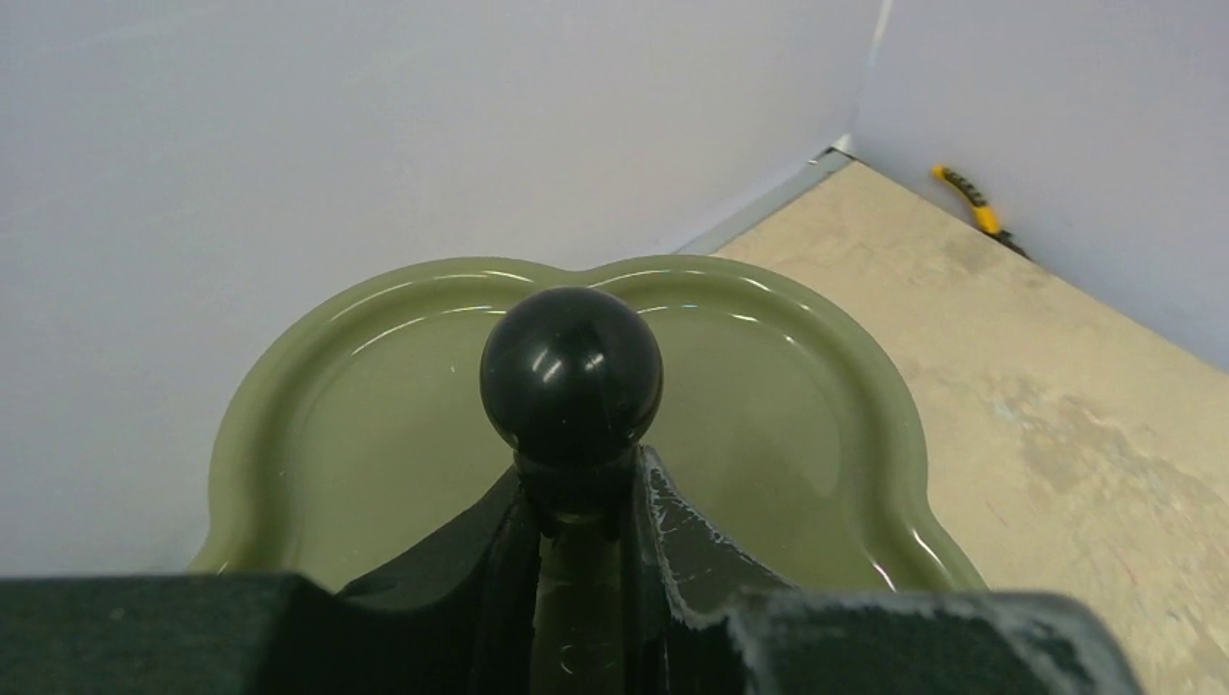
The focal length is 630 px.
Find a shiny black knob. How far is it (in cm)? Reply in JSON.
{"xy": [570, 380], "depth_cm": 8.9}
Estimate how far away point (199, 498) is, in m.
0.391
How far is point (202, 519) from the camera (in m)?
0.399
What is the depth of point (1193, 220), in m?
0.464
